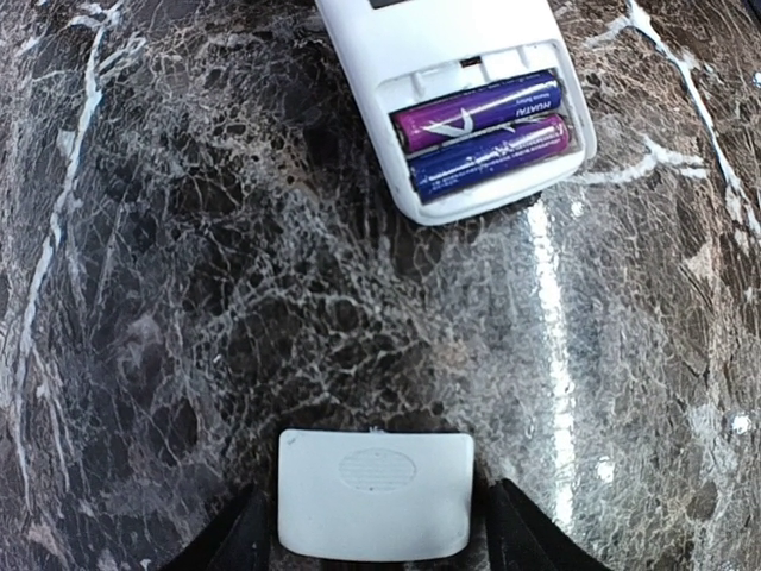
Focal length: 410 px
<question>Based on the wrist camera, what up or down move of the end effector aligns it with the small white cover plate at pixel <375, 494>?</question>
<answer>That's 0.4 cm up, gripper frame.</answer>
